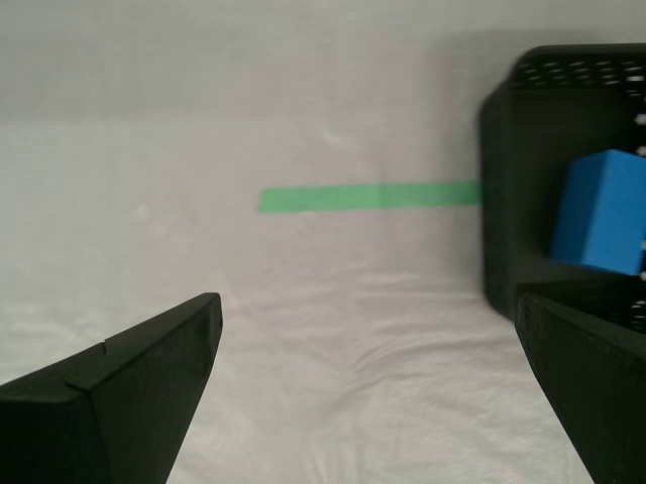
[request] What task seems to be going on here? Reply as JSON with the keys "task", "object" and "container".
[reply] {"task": "moving an object into or out of a container", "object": "blue block", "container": "black basket"}
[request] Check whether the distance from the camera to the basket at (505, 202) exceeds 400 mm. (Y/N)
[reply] N.
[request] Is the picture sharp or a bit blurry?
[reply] The picture is a bit soft and blurry.
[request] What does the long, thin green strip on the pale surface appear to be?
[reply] A strip of green tape
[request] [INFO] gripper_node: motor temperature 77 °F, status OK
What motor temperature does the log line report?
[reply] The log line reports a motor temperature of 77 °F.
